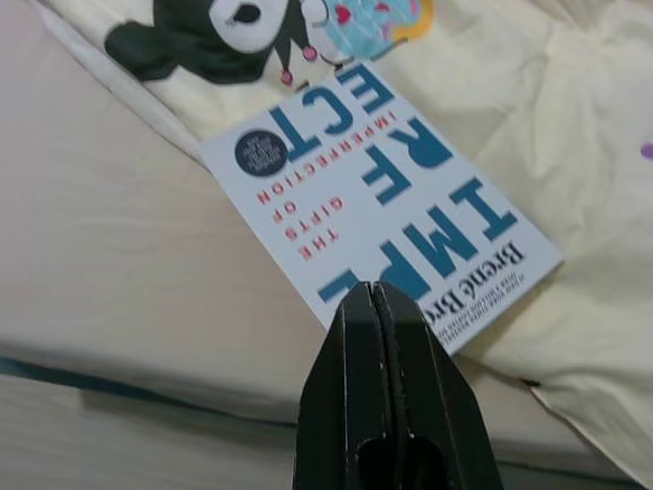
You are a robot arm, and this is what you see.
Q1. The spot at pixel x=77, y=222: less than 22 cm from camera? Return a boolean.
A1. false

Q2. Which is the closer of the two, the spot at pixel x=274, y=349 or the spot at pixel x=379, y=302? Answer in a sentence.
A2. The spot at pixel x=379, y=302 is the nearer one.

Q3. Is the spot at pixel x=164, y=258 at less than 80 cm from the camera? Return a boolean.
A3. true

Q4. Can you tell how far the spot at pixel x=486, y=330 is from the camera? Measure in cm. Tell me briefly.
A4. Approximately 27.6 cm.

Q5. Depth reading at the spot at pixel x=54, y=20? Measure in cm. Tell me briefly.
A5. 42.3 cm.

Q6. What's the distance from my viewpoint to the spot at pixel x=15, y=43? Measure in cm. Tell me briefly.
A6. 44.2 cm or so.

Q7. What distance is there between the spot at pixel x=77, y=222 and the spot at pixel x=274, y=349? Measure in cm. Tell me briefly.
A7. Roughly 19.3 cm.

